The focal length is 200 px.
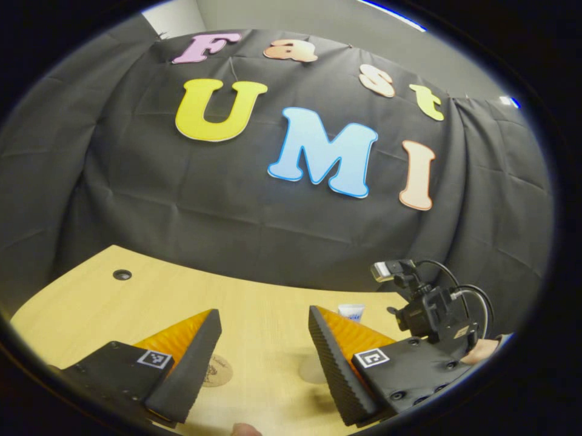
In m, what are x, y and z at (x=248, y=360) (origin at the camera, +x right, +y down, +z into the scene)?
(-0.074, 0.328, 0.287)

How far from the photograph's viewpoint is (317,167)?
2.405 ft

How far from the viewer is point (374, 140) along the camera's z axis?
28.90 inches

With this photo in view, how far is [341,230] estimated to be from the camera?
2.563ft

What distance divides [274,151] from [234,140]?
0.167 m

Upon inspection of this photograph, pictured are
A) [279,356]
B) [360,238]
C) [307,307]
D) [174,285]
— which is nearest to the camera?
[279,356]

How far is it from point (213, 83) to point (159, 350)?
1015mm

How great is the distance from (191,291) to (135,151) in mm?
711

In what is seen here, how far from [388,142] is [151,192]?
1055mm

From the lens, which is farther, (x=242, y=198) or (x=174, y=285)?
(x=242, y=198)

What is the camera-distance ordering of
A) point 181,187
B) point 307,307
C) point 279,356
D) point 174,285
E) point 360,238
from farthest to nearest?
point 360,238 > point 181,187 > point 307,307 > point 174,285 > point 279,356

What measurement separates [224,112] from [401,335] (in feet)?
3.804

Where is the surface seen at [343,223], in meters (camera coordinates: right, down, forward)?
(0.217, 0.026, 0.779)

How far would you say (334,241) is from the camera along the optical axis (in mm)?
781

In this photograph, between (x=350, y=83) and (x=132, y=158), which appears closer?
(x=132, y=158)

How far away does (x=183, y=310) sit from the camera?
1.222ft

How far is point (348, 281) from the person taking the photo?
31.98 inches

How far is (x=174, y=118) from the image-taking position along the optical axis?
2.046ft

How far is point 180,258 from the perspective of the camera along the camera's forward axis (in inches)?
26.67

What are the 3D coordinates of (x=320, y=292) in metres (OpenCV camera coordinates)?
(0.122, 0.326, 0.702)

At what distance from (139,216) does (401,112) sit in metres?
1.348

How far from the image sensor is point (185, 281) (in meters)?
0.507

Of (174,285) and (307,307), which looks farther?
(307,307)
